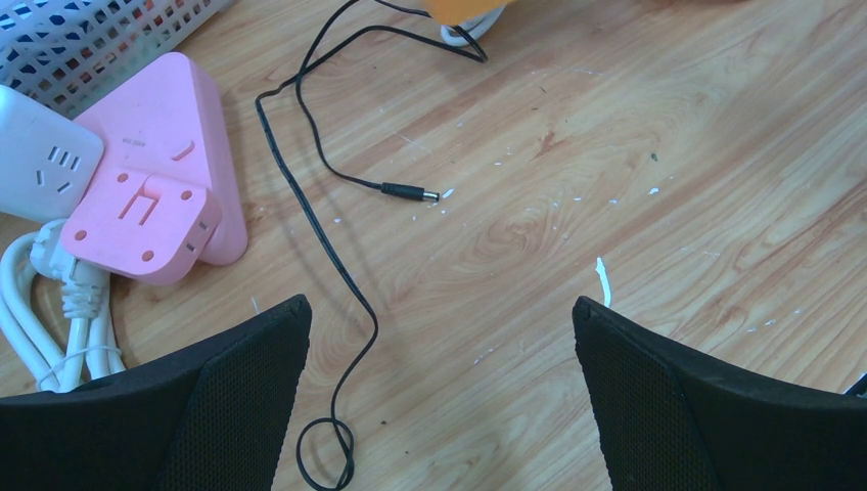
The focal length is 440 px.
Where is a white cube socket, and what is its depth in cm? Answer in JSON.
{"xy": [41, 164], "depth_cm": 22.4}
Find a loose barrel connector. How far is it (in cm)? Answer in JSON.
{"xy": [409, 191], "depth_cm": 27.1}
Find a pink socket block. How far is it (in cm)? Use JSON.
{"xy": [153, 194], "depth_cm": 23.0}
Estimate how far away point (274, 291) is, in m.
0.26
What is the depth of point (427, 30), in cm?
33.8
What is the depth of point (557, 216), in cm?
26.5
